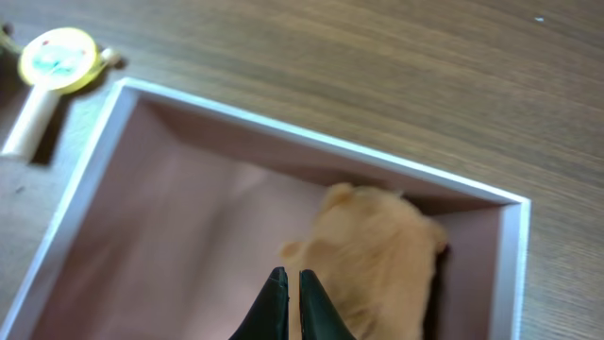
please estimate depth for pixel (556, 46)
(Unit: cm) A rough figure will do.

27 centimetres

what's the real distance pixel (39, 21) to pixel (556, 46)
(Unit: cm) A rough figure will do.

43 centimetres

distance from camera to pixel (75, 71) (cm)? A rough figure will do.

21 centimetres

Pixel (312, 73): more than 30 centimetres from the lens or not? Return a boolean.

False

